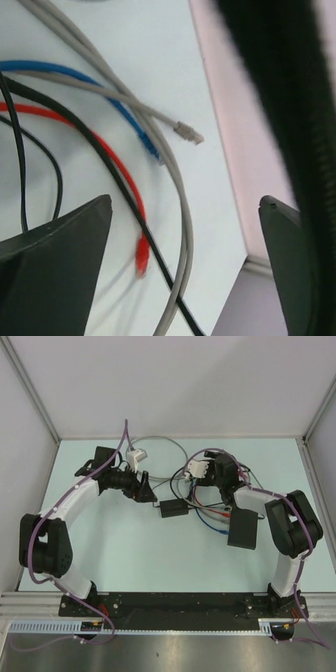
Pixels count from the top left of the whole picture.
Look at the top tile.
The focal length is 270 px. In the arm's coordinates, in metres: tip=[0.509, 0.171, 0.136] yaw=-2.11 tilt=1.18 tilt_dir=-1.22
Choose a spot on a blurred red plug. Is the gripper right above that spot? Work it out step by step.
Blurred red plug: pixel (142, 261)
Where the gripper would land: (62, 183)
Offset right in the picture ~ 0.089 m
Offset up in the picture ~ -0.096 m
Picture right, in the arm's axes = (cos(yaw), sin(yaw)) = (cos(-2.11), sin(-2.11)) = (-0.513, -0.858)
Picture up, in the arm's axes = (-sin(yaw), cos(yaw)) = (0.858, -0.513)
Move = offset right * picture right + offset up * picture up = 0.089 * (-0.513, -0.858) + (-0.096) * (0.858, -0.513) = (-0.128, -0.027) m
Goal = tip + move = (0.509, 0.171) + (-0.128, -0.027) = (0.381, 0.144) m
Length of the move = sqrt((-0.128)**2 + (-0.027)**2) = 0.131 m
Lined up (within 0.02 m)? 0.131 >= 0.02, so no
